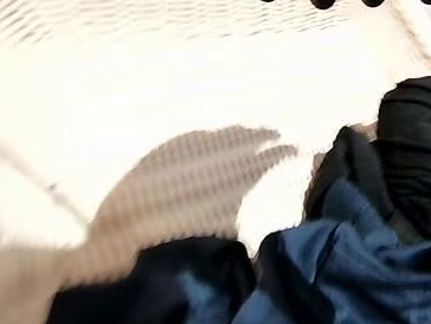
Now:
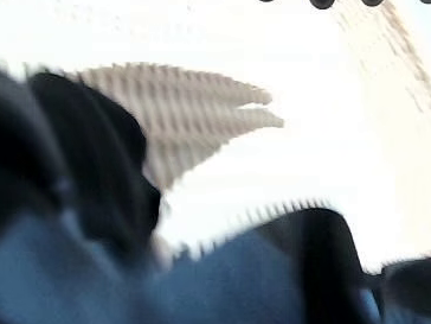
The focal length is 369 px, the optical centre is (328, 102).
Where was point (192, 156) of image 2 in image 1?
[234, 191]
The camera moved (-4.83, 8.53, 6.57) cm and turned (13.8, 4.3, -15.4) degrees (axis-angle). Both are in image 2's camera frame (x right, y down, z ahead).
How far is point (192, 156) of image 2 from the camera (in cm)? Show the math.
Same point in image 1: (234, 191)
Lens distortion: small
Corrected for the turn = (234, 191) rotated by (-13.8, -4.3, 15.4) degrees = (159, 259)
Disparity in y = 259 - 156 = 103 px
Pixels from centre = 259 - 102 = 157 px
Depth = (focal length * move down - pixels from centre * move ahead) / disparity = (369 * 8.53 - 157 * 6.57) / 103 = (3147.57 - 1031.49) / 103 = 2116.08 / 103 = 20.5 cm
